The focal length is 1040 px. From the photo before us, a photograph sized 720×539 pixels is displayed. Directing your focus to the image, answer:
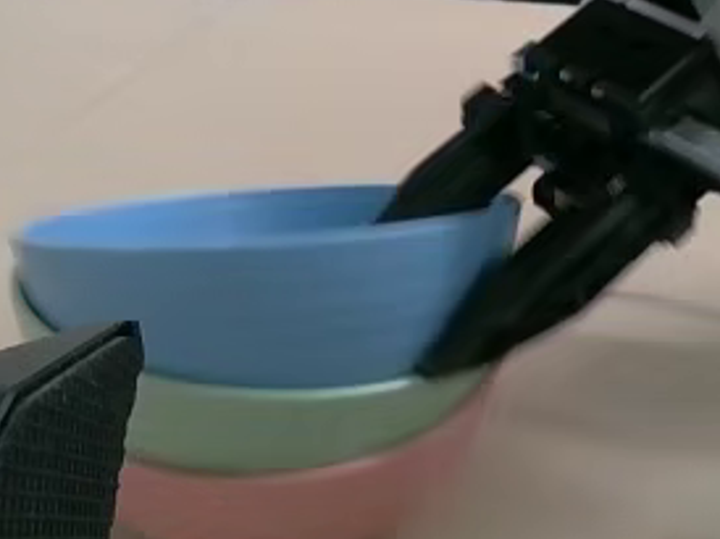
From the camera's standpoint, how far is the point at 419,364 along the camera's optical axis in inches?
9.15

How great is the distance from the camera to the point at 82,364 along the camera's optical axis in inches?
3.47

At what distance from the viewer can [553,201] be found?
26.9 cm

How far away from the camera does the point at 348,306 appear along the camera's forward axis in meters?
0.218

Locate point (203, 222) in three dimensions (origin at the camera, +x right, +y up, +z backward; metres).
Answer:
(-0.046, 0.014, -0.308)

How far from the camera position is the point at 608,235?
0.244 meters

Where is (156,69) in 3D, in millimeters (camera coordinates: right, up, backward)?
(-124, 123, -639)

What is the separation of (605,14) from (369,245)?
0.100 m

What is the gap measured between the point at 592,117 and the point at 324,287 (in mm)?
83

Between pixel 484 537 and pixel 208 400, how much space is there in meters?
0.094

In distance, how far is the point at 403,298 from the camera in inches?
8.82

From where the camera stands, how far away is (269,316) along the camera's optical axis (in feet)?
0.709

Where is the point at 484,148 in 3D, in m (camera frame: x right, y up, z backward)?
(0.033, 0.032, -0.271)

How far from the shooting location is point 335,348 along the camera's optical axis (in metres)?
0.222

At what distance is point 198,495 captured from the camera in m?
0.235
